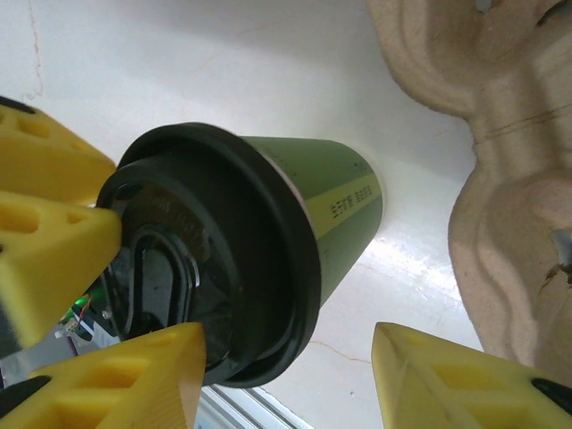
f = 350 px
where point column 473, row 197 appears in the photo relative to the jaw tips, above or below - Above.
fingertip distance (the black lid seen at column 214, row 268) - 2.8 cm.
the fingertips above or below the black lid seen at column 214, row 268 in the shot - Below.
